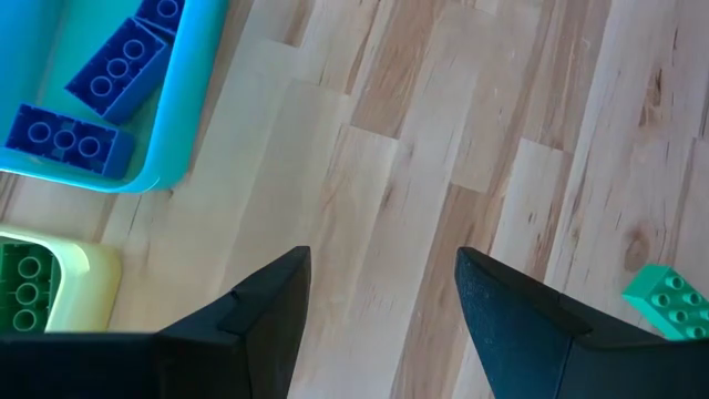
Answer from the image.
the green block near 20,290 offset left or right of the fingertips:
Left 217 mm
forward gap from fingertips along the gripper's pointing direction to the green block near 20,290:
89 mm
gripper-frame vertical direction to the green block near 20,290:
Down
